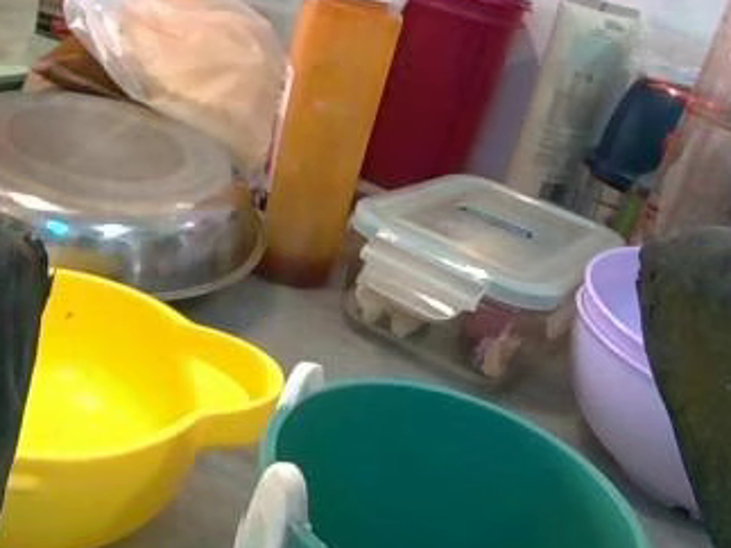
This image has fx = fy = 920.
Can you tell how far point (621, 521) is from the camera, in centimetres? approximately 21.1 cm
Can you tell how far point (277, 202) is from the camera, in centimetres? approximately 47.7 cm
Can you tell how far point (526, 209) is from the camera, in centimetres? approximately 51.6 cm
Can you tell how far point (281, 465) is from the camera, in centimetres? approximately 16.7 cm
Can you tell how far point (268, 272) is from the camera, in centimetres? approximately 48.5 cm
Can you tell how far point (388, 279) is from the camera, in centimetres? approximately 41.8 cm
